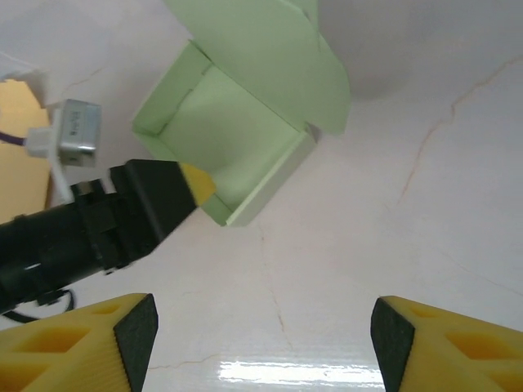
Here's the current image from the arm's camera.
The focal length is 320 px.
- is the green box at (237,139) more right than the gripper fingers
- No
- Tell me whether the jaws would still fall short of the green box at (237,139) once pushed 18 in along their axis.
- No
